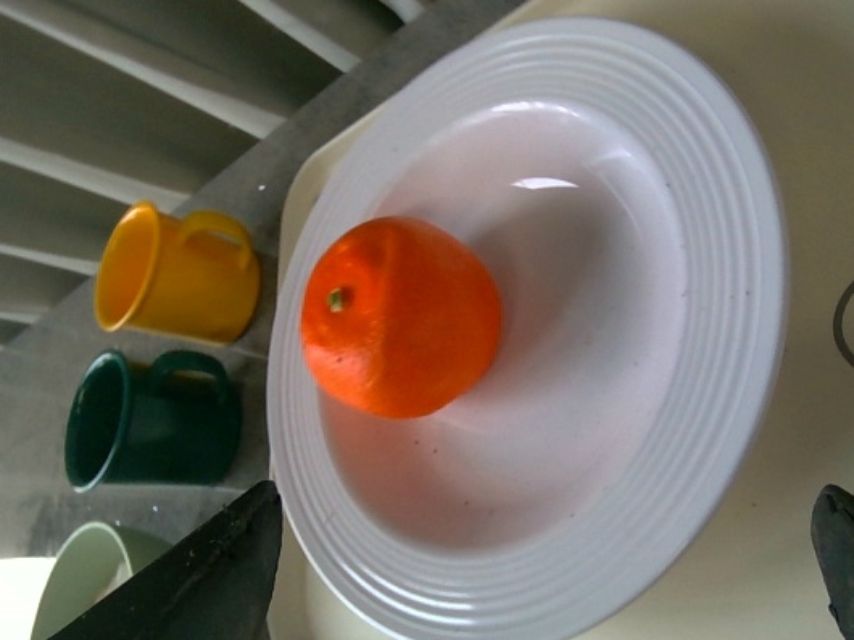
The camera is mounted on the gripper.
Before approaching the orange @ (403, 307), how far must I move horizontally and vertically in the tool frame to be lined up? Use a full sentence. The sideways and vertical offset from the gripper's axis to the orange @ (403, 307) is 3.8cm to the left and 2.2cm down.
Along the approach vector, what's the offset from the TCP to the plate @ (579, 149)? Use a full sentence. The remaining forward travel before the fingers are even with the plate @ (579, 149) is 16.0cm.
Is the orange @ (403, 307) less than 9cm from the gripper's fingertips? no
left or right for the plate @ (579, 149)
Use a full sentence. With respect to the fingers, the plate @ (579, 149) is located on the right.
